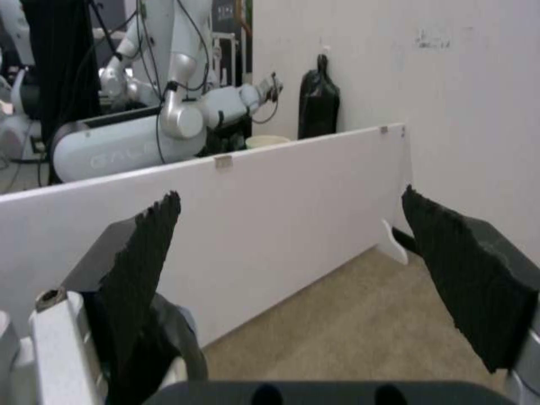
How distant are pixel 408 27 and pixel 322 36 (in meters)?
0.48

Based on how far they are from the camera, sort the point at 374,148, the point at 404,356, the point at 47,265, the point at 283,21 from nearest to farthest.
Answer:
the point at 47,265 < the point at 404,356 < the point at 374,148 < the point at 283,21

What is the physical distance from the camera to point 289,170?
0.81 meters

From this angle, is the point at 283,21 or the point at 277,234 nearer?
the point at 277,234

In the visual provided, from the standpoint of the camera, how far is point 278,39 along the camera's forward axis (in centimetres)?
177.3

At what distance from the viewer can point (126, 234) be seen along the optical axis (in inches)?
3.50

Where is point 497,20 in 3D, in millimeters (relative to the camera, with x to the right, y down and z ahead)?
(741, -443, 896)

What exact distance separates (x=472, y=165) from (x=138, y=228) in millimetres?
1201

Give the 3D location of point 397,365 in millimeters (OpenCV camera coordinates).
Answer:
(354, 346, 764)

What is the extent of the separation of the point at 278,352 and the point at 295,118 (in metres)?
1.21

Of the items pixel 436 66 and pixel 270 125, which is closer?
pixel 436 66

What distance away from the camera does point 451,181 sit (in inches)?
41.73

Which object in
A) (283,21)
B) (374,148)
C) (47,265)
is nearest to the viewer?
(47,265)

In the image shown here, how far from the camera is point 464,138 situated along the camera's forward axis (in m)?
1.01

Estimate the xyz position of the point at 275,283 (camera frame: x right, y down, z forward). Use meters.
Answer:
(0.015, 0.198, 0.876)

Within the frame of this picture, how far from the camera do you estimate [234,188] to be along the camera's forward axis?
710mm

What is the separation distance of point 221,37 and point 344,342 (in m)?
2.19

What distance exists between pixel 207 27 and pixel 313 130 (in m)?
0.75

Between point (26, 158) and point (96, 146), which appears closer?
point (96, 146)

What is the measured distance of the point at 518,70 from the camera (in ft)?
2.85

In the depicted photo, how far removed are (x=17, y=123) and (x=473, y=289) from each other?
2.63 m

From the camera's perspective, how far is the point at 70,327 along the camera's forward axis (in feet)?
0.20

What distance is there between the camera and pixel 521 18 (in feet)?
2.80
